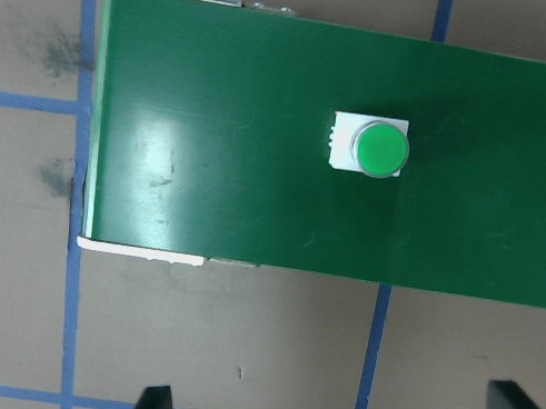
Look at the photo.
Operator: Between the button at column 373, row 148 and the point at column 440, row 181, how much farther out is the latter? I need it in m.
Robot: About 0.043 metres
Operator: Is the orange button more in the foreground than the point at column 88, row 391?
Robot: No orange button visible
